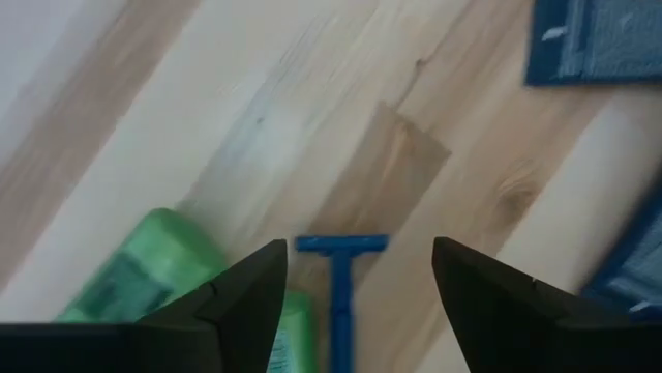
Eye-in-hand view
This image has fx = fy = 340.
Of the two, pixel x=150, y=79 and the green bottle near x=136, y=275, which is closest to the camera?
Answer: The green bottle near x=136, y=275.
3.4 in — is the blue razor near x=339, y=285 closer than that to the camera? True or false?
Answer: False.
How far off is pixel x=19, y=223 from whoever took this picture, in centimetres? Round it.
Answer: Approx. 15 cm.
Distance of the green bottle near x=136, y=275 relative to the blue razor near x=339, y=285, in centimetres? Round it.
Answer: Approx. 8 cm.
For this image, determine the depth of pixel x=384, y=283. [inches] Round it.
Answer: Approx. 6 in.
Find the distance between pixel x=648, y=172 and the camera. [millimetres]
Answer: Approx. 151 mm.
